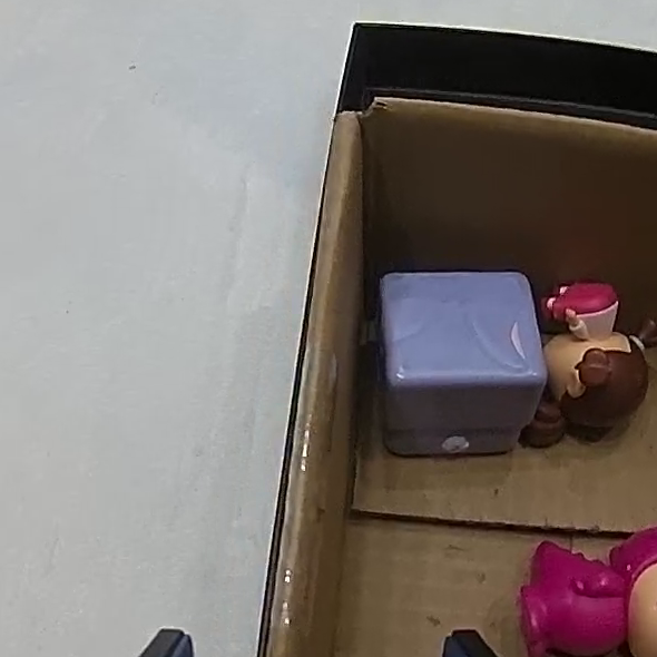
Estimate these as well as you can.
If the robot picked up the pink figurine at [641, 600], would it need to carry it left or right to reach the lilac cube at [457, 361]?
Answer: left
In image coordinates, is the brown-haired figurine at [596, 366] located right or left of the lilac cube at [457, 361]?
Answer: right
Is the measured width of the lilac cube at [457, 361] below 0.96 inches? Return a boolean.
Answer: false
